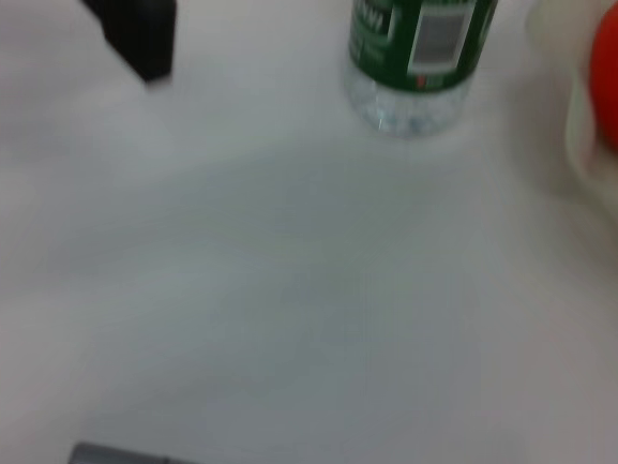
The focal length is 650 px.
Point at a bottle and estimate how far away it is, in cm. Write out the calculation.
Position in the image: (415, 47)
Edges: (348, 68), (475, 68)
Span in the image = 475 - 348 = 127 px
True span ≈ 5.5 cm
Depth = focal length · true span / span in the image = 650 · 5.5 / 127 = 28.1 cm
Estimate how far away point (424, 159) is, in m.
0.304
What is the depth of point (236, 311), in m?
0.263
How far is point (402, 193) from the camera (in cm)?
29.4
